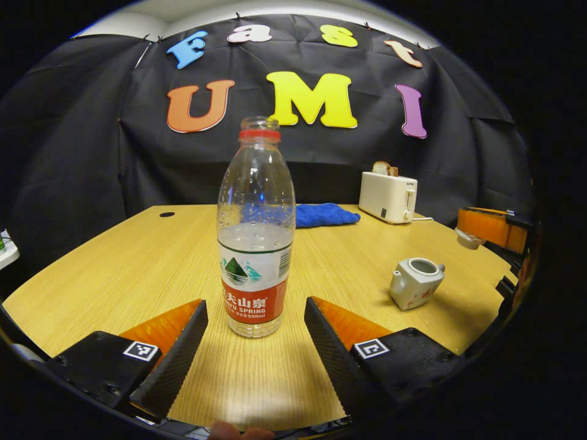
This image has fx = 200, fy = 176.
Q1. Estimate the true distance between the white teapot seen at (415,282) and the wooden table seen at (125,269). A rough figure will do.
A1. That's roughly 43 cm.

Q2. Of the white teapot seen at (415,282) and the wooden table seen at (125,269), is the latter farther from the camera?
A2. Yes

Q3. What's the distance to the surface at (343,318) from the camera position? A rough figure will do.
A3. Close to 11 cm.

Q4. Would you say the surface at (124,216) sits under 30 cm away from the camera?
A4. No

